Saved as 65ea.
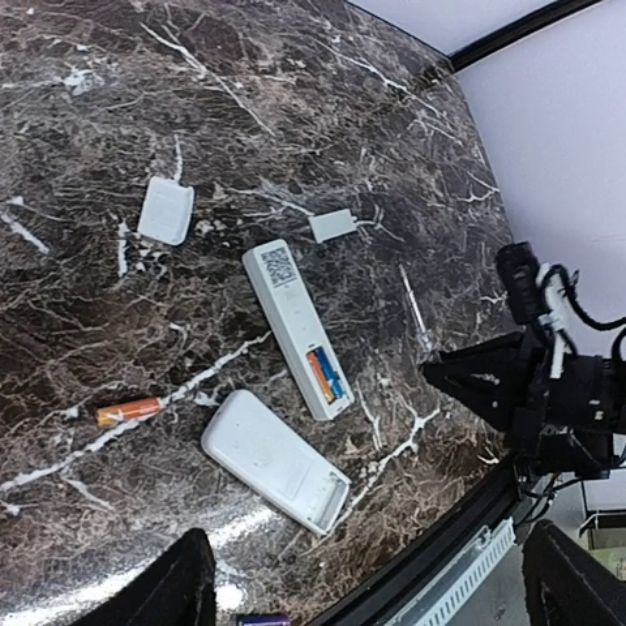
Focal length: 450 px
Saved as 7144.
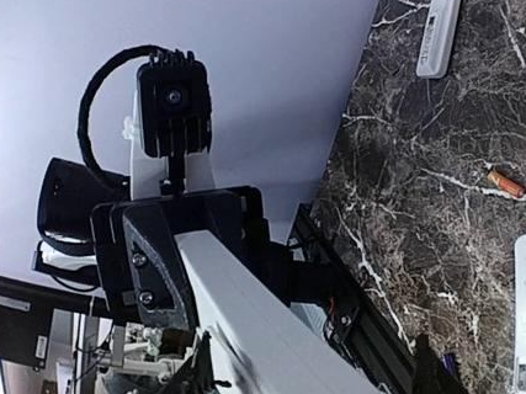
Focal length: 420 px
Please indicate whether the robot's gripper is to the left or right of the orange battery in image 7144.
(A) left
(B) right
A
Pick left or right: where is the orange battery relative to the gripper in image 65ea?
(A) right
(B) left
B
